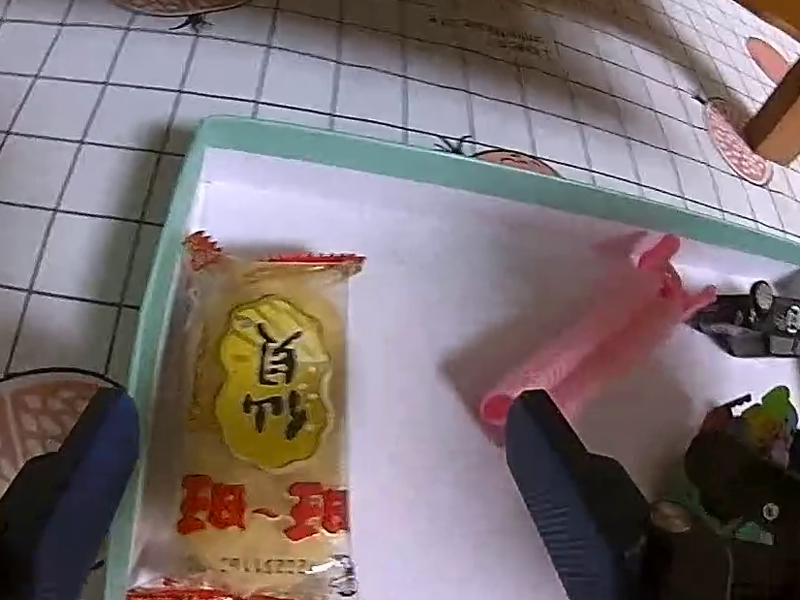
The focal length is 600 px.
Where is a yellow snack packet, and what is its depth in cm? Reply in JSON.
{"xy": [253, 526], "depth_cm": 12.3}
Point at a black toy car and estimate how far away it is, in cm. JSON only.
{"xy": [753, 326], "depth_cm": 18.6}
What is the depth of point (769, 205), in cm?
27.6
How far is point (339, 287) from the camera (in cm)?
16.4
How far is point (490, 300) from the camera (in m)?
0.197
